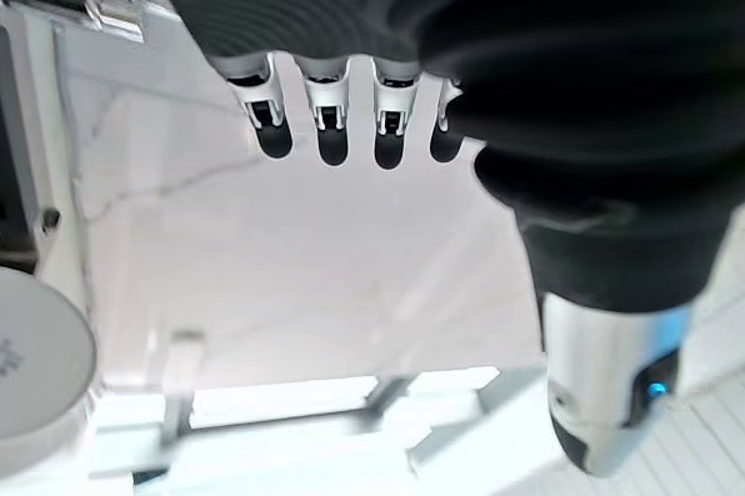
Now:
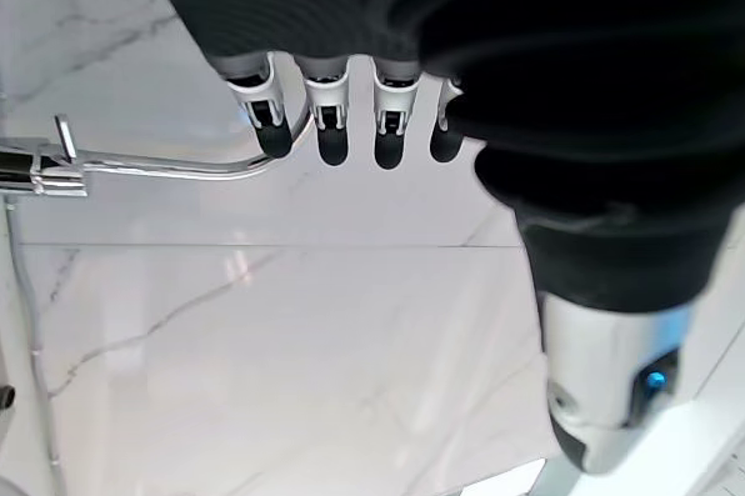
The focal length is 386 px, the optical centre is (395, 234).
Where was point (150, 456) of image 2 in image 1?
[170, 291]
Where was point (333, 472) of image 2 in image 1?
[322, 338]
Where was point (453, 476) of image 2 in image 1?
[417, 364]
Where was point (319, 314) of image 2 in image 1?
[340, 204]
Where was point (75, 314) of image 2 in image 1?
[115, 152]
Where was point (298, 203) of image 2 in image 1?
hidden
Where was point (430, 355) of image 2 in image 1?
[431, 263]
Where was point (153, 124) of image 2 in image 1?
out of view
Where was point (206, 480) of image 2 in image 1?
[215, 320]
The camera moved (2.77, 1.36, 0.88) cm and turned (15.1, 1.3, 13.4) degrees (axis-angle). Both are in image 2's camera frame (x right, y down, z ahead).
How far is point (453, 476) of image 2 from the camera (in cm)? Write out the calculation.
Same point in image 1: (417, 364)
Lens distortion: small
Corrected for the turn = (417, 364) rotated by (-15.1, -1.3, -13.4) degrees = (457, 481)
Shift in y = 481 − 476 = 5 px, too small to triangulate
Estimated depth ≈ 112.9 cm
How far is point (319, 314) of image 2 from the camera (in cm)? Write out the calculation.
Same point in image 1: (340, 204)
Lens distortion: small
Corrected for the turn = (340, 204) rotated by (-15.1, -1.3, -13.4) degrees = (336, 321)
Shift in x = 336 − 319 = 17 px
Pixels from centre = 336 − 395 = -59 px
Depth = (focal length × move right − pixels from centre × move ahead) / shift = (386 × 2.77 − (-59) × 0.88) / 17 = (1069.22 − (-51.92)) / 17 = 1121.14 / 17 = 65.9 cm
